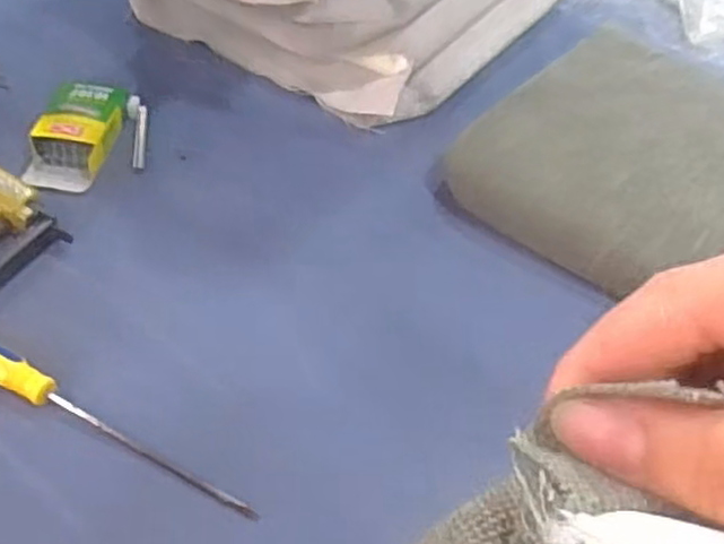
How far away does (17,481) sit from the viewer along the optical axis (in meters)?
0.55

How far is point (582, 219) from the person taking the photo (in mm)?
771

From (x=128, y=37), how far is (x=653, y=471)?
98.1 centimetres

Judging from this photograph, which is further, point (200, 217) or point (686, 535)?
point (200, 217)

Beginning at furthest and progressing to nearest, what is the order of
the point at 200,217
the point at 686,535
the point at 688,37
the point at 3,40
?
the point at 688,37, the point at 3,40, the point at 200,217, the point at 686,535

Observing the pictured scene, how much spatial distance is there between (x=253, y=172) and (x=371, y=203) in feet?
0.41

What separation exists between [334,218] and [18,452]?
37.6 centimetres

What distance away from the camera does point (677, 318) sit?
0.566 feet

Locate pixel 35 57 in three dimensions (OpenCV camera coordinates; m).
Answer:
(-0.417, -0.276, 0.946)

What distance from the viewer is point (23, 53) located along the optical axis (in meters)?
0.95

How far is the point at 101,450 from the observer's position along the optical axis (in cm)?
57.2

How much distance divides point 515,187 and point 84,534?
0.51m

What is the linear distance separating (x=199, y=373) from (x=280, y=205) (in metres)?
0.22

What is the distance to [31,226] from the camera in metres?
0.71

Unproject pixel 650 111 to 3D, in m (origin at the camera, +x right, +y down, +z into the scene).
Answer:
(0.304, -0.173, 0.908)

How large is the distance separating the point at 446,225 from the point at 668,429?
0.64 meters

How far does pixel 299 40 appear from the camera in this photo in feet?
3.00

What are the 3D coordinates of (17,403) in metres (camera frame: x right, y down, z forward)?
(-0.276, 0.106, 0.589)

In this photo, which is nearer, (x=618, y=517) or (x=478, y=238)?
(x=618, y=517)

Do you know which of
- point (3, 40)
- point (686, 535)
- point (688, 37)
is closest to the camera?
point (686, 535)

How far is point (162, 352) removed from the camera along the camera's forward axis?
0.64 meters

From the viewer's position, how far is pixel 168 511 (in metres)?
0.55

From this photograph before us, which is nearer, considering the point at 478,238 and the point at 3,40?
the point at 478,238
